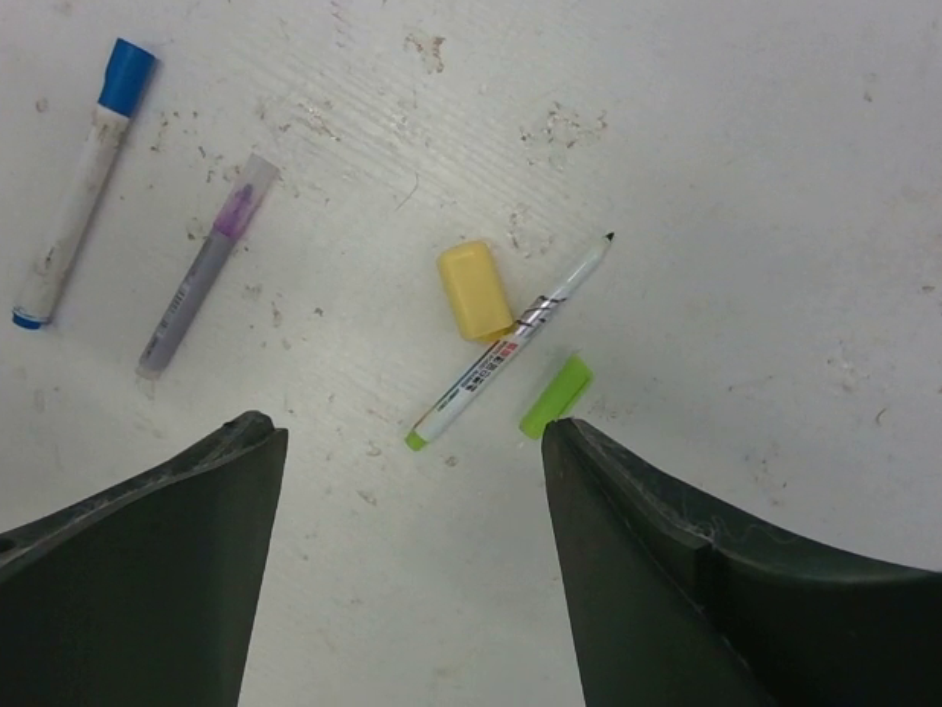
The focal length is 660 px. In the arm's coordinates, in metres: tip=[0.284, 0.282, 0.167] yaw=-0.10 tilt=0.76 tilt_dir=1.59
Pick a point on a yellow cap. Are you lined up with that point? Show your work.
Yellow cap: pixel (467, 264)
Spot straight below the gripper: (456, 338)
Gap right in the image ≈ 0.006 m
Gap up in the image ≈ 0.035 m
Image right, in the arm's axes = (cos(yaw), sin(yaw)) = (cos(-0.10), sin(-0.10)) = (0.995, -0.100)
Image up, in the arm's axes = (-sin(yaw), cos(yaw)) = (0.100, 0.995)
Move = gap right × image right + gap up × image up = 0.006 × (0.995, -0.100) + 0.035 × (0.100, 0.995) = (0.009, 0.034) m
Goal = tip + move = (0.284, 0.282) + (0.009, 0.034) = (0.293, 0.316) m
Distance to move = √(0.009² + 0.034²) = 0.035 m
Lined up (within 0.02 m)? 0.035 ≥ 0.02, so no
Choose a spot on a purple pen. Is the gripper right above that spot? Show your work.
Purple pen: pixel (259, 172)
Spot straight below the gripper: (456, 338)
Gap right in the image ≈ -0.090 m
Gap up in the image ≈ 0.075 m
Image right, in the arm's axes = (cos(yaw), sin(yaw)) = (cos(-0.10), sin(-0.10)) = (0.995, -0.100)
Image up, in the arm's axes = (-sin(yaw), cos(yaw)) = (0.100, 0.995)
Move = gap right × image right + gap up × image up = -0.090 × (0.995, -0.100) + 0.075 × (0.100, 0.995) = (-0.082, 0.084) m
Goal = tip + move = (0.284, 0.282) + (-0.082, 0.084) = (0.202, 0.366) m
Distance to move = √((-0.082)² + 0.084²) = 0.117 m
Lined up (within 0.02 m)? 0.117 ≥ 0.02, so no
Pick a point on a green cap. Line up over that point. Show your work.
Green cap: pixel (573, 378)
Spot straight below the gripper: (456, 338)
Gap right in the image ≈ 0.053 m
Gap up in the image ≈ -0.016 m
Image right, in the arm's axes = (cos(yaw), sin(yaw)) = (cos(-0.10), sin(-0.10)) = (0.995, -0.100)
Image up, in the arm's axes = (-sin(yaw), cos(yaw)) = (0.100, 0.995)
Move = gap right × image right + gap up × image up = 0.053 × (0.995, -0.100) + (-0.016) × (0.100, 0.995) = (0.051, -0.021) m
Goal = tip + move = (0.284, 0.282) + (0.051, -0.021) = (0.335, 0.261) m
Distance to move = √(0.051² + (-0.021)²) = 0.055 m
Lined up before moving (within 0.02 m)? 0.055 ≥ 0.02, so no
